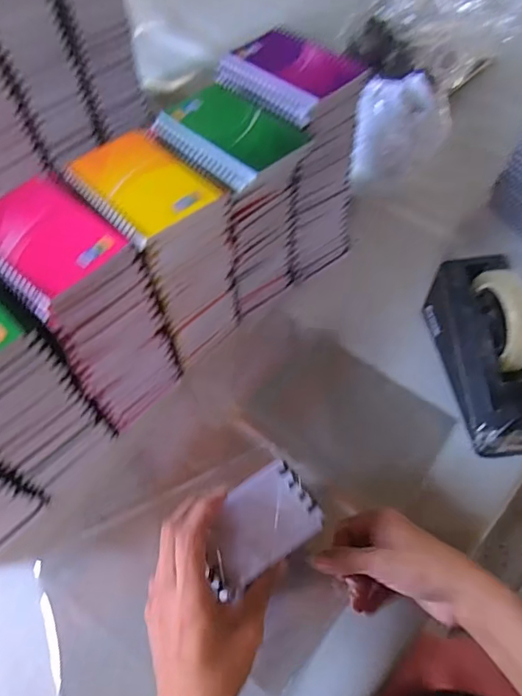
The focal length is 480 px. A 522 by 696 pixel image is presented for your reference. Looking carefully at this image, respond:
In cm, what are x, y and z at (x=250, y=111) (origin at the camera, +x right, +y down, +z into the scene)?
(-1.0, -22.7, 46.4)

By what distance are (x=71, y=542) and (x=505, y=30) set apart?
78.2 centimetres

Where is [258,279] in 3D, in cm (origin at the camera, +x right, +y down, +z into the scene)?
(-0.3, -8.1, 57.4)

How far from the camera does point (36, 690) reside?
411 millimetres

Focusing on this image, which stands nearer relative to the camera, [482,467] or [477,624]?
[477,624]

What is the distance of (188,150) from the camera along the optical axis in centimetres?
44.3

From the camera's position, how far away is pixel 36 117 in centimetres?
66.1

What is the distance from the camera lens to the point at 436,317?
0.568 m

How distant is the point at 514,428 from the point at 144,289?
365 millimetres

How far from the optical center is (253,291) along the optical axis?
0.587 meters

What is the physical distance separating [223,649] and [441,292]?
419 millimetres

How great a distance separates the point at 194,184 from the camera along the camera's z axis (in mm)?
417

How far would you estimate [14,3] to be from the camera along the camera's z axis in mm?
568

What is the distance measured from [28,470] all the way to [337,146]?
455 mm

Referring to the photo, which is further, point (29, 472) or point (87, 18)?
point (87, 18)

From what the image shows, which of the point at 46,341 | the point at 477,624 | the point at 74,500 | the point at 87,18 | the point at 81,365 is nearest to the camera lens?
the point at 477,624

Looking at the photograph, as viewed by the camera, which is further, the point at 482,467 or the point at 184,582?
the point at 482,467

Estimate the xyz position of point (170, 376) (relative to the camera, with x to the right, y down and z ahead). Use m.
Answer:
(-0.102, 0.033, 0.544)

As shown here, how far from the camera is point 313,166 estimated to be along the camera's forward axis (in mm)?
523

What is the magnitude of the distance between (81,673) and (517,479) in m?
0.445

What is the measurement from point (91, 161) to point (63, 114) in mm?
321

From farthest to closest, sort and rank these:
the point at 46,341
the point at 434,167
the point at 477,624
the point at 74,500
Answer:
the point at 434,167 > the point at 74,500 > the point at 46,341 > the point at 477,624

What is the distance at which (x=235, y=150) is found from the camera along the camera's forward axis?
449 mm
